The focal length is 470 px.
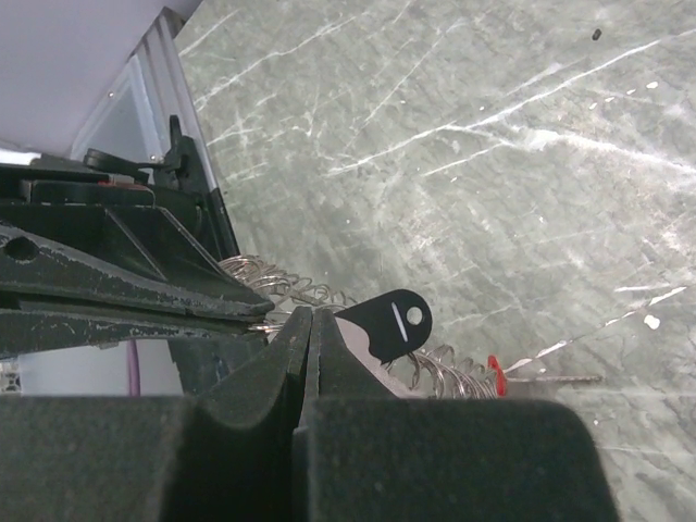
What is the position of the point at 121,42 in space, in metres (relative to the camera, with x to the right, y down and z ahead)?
(-0.292, -0.281, 0.592)

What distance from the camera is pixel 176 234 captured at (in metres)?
0.19

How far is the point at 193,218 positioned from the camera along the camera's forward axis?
1.473 ft

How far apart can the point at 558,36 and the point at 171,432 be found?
0.33 metres

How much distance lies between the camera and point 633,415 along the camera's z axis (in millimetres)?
247

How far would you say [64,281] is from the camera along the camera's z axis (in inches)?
5.82

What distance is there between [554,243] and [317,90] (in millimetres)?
240

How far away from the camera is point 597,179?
27.1cm

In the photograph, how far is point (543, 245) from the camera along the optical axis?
28.4 centimetres

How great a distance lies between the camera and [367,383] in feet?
0.28

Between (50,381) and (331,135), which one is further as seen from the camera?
(50,381)

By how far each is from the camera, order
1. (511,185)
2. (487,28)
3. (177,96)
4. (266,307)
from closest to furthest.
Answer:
(266,307)
(511,185)
(487,28)
(177,96)

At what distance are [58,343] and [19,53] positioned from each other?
57.4cm

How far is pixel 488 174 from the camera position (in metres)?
0.31

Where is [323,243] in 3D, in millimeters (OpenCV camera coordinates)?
(-20, -15, 383)

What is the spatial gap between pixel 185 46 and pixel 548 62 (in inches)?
16.66

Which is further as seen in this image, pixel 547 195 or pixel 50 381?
pixel 50 381

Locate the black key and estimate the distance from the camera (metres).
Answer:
[392, 319], 0.182 metres
